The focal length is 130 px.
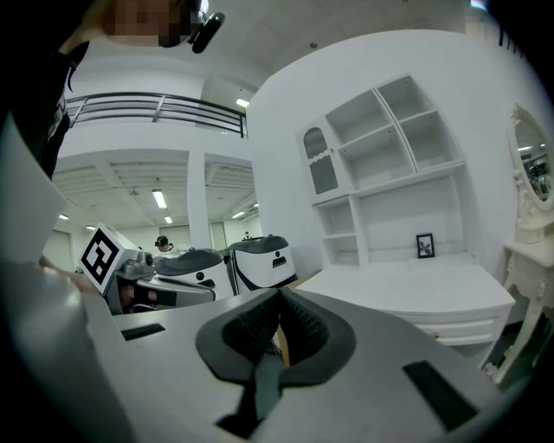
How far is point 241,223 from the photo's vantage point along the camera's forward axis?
5.602 metres

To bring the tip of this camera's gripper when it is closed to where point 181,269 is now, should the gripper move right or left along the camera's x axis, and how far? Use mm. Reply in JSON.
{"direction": "left", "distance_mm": 606}

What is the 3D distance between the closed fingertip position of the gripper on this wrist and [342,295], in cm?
64.2

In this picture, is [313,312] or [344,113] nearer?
[313,312]

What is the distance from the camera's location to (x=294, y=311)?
8.6 centimetres

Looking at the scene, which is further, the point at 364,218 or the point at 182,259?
the point at 364,218

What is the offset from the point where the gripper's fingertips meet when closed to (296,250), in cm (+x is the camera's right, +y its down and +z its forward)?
(22.2, 29.9, 144.9)

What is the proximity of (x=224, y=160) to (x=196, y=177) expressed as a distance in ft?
2.243

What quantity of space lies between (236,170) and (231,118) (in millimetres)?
1168

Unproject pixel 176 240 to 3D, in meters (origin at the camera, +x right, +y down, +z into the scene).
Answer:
(-4.280, 0.771, 4.590)

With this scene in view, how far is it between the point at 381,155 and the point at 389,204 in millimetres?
390

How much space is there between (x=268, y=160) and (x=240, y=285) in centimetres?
172.3

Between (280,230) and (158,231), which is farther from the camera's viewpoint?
(158,231)

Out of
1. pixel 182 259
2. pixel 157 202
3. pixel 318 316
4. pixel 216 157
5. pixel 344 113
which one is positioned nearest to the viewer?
pixel 318 316

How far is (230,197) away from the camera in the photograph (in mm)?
4272

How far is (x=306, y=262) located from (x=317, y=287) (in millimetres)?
745

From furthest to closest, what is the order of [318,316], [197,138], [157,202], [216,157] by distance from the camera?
1. [157,202]
2. [216,157]
3. [197,138]
4. [318,316]

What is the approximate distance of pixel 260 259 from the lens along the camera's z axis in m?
1.103

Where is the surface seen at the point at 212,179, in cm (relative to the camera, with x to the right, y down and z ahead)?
(-160.8, -102.3, 288.2)

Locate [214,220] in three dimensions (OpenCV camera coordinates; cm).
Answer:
(-276.0, -6.1, 523.3)

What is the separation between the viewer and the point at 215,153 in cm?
179.9

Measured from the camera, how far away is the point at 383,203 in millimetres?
842

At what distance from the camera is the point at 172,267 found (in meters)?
0.651

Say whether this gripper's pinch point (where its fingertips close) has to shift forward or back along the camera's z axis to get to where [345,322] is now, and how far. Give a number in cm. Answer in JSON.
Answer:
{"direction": "back", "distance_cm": 5.0}

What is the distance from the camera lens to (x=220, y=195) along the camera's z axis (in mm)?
3947

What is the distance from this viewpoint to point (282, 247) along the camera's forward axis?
1.265 m

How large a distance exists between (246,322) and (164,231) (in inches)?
252.51
